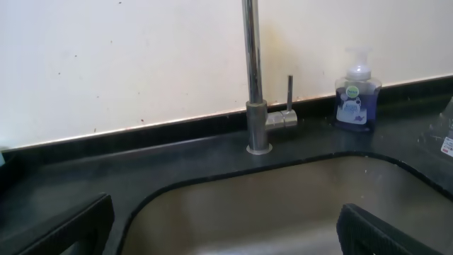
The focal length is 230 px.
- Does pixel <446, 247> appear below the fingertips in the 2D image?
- yes
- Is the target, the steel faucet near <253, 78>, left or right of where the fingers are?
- right
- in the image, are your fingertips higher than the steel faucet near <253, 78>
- no
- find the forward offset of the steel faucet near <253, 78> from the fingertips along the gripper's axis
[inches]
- approx. 12.4 in
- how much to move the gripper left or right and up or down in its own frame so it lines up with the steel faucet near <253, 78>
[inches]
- right: 1.6 in and down: 1.4 in
